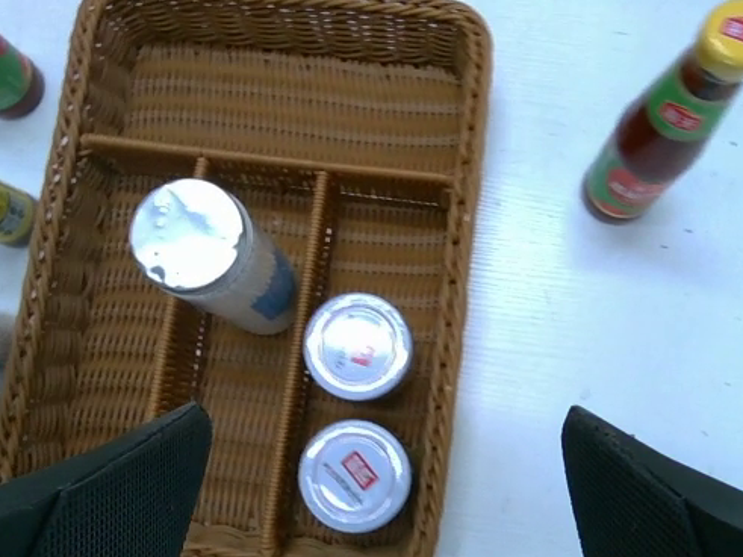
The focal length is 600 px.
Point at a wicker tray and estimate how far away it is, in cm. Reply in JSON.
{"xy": [329, 102], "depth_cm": 45.3}
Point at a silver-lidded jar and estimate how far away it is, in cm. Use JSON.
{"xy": [198, 245], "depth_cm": 29.0}
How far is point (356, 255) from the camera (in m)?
0.442
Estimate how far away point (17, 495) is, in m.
0.089
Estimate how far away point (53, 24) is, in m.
0.479
